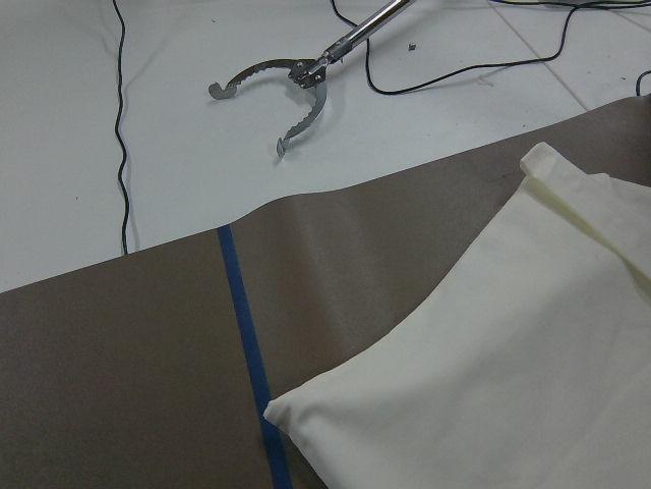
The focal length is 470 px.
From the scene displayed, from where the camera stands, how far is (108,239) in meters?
0.500

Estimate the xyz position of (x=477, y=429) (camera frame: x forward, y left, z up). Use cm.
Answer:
(27.0, -8.6, -10.4)

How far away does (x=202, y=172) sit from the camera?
53.7 centimetres

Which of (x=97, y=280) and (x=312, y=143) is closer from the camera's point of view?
(x=97, y=280)

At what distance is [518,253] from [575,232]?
4.1 centimetres

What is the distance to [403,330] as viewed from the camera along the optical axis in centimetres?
30.3

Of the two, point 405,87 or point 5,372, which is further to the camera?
point 405,87

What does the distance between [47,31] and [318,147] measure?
19.93 inches

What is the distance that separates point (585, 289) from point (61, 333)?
352 mm

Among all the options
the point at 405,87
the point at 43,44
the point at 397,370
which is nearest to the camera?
the point at 397,370

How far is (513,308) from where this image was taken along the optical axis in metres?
0.301

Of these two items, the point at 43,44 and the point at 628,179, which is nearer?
the point at 628,179

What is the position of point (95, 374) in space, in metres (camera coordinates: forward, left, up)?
(0.309, 0.151, -0.083)

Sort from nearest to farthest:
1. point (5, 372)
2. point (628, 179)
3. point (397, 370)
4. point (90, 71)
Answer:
point (397, 370), point (5, 372), point (628, 179), point (90, 71)

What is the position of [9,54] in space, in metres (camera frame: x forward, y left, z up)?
(0.699, 0.471, 0.286)

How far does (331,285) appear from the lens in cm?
32.7

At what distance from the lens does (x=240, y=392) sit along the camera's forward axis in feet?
0.966

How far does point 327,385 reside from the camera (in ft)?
0.911

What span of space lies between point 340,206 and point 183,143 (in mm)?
289

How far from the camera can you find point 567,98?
545 mm

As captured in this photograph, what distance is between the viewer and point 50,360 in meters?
0.318

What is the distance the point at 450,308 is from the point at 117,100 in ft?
1.721

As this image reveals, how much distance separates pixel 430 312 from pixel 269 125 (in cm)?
34.7
